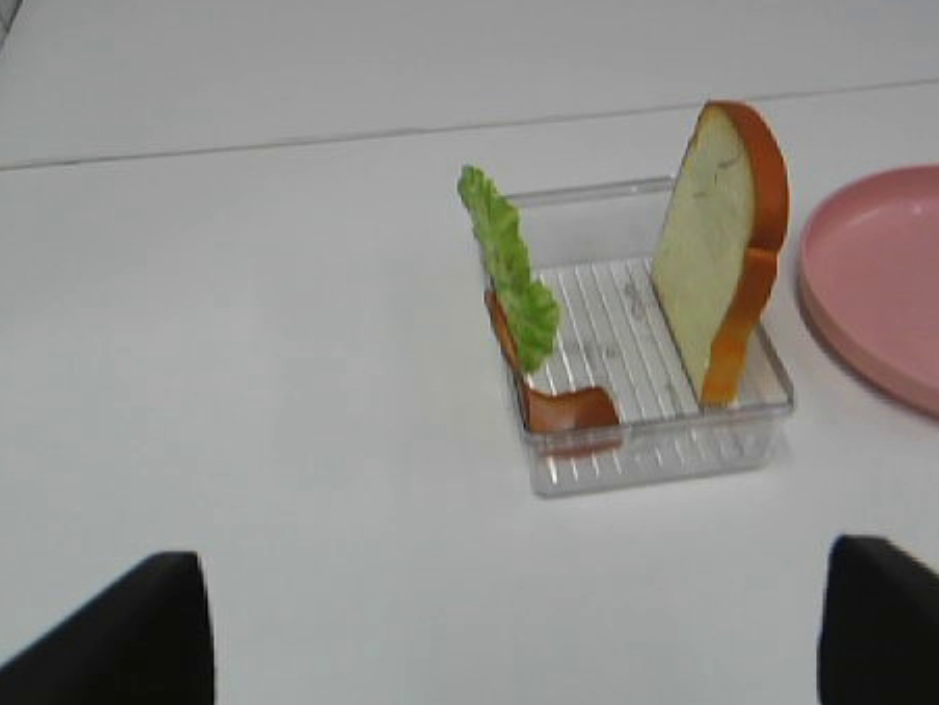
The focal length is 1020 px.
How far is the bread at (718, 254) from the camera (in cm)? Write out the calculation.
Real size: about 14.0 cm
Edge pixels: (686, 367), (758, 115)
Apparent size = sqrt((758 - 686)^2 + (367 - 115)^2) = 262 px
Distance = focal length * real size / apparent size = 1020 * 14.0 / 262 = 54.5 cm
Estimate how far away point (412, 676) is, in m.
0.437
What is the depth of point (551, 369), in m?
0.570
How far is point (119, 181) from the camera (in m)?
0.701
